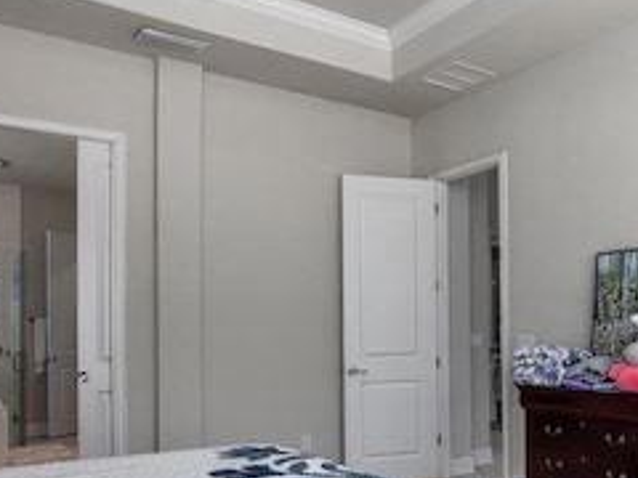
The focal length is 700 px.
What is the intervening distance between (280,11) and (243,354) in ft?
6.85

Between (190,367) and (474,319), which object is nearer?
(190,367)

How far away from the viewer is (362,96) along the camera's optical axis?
4.92 meters

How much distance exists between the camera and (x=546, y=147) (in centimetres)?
409

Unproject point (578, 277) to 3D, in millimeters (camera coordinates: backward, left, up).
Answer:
(-3775, -1486, -226)

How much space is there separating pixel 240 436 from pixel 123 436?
30.1 inches

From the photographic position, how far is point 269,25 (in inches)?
166

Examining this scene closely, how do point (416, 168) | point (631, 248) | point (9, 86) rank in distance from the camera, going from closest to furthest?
1. point (631, 248)
2. point (9, 86)
3. point (416, 168)

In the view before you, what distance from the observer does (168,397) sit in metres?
4.21

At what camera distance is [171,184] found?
172 inches

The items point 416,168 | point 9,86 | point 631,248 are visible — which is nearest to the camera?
point 631,248

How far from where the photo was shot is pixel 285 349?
4.73 metres

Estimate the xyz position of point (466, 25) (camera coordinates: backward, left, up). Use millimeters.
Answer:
(-3902, -841, 1152)

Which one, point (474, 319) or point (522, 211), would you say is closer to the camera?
point (522, 211)

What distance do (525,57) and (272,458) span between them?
2831 mm

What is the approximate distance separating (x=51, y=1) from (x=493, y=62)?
2339 millimetres

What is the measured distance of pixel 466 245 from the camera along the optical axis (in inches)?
210

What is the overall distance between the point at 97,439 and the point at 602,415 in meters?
2.79

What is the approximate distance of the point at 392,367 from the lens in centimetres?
479

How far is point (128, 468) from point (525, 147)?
3.01m

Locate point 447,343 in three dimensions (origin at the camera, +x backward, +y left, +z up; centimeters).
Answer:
(-498, -97, -79)

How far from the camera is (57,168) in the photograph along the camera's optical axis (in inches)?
249
